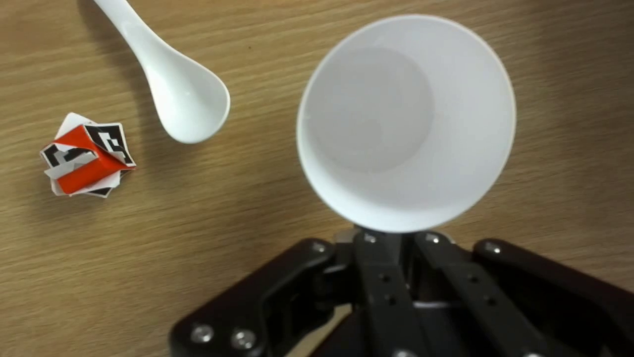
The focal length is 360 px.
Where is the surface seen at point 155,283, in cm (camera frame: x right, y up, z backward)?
(-10.0, -6.4, -22.6)

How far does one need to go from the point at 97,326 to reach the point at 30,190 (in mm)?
94

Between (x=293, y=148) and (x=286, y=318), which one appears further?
(x=293, y=148)

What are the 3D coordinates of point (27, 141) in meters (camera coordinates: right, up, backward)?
(-0.178, 0.024, -0.224)

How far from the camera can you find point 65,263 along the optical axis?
8.85 inches

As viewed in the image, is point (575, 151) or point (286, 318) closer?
point (286, 318)

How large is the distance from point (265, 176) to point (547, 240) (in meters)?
0.180

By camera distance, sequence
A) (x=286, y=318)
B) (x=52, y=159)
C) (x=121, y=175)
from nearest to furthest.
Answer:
1. (x=286, y=318)
2. (x=52, y=159)
3. (x=121, y=175)

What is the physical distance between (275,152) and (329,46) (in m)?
0.073

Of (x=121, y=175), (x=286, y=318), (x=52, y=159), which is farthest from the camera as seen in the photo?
(x=121, y=175)

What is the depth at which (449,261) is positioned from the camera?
0.356 ft

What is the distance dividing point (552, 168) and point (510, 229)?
0.046 m

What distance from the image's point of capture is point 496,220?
227 millimetres

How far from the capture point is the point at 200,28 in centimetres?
22.2

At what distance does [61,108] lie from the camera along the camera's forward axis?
0.223 m

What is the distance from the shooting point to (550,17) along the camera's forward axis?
0.226 metres

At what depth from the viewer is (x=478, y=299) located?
8.9cm

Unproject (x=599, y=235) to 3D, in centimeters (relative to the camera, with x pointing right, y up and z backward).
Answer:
(17.6, -3.4, -22.7)

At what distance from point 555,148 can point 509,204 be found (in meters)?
0.045

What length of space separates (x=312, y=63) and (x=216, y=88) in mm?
60

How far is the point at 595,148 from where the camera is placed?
0.227 m

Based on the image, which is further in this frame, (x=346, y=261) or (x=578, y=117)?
(x=578, y=117)

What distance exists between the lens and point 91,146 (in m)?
0.187
